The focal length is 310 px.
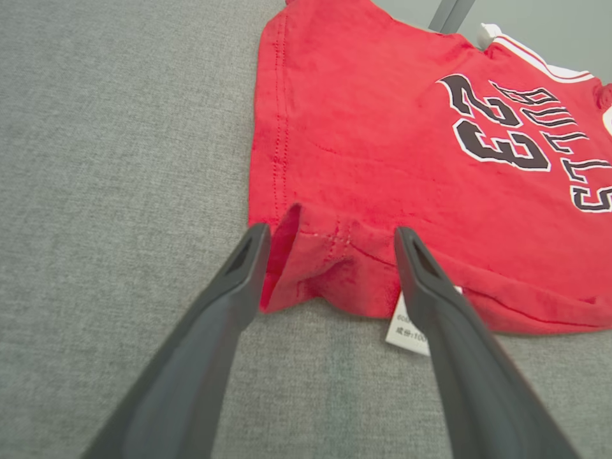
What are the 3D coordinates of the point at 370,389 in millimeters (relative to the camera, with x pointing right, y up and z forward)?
(25, -61, 118)

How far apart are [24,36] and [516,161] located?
0.306 metres

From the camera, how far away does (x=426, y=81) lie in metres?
0.228

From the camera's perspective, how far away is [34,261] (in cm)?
11.1

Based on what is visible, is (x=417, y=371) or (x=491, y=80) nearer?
(x=417, y=371)

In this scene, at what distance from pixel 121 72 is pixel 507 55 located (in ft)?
1.143

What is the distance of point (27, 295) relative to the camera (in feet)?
0.349

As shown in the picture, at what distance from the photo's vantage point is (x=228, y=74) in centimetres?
18.5

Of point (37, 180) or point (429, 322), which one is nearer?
point (429, 322)

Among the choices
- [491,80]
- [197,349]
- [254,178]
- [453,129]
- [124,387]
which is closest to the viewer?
[197,349]

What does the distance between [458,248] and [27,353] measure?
6.93 inches

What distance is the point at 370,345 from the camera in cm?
12.6

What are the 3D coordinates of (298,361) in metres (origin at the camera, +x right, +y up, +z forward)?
(-0.003, -0.049, 0.117)

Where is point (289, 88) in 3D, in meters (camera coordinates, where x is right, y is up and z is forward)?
(-0.010, 0.083, 0.180)

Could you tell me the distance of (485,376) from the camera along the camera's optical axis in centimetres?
5.9

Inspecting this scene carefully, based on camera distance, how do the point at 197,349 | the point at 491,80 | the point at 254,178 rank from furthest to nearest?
the point at 491,80, the point at 254,178, the point at 197,349

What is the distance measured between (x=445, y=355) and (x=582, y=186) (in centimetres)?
21.8

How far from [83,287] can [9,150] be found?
0.071m

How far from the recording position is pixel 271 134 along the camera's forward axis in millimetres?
153

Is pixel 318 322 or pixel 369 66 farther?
pixel 369 66

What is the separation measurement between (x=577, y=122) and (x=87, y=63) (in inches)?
14.96

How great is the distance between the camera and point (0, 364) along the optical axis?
0.097 metres

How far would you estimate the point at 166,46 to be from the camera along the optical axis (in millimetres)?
185
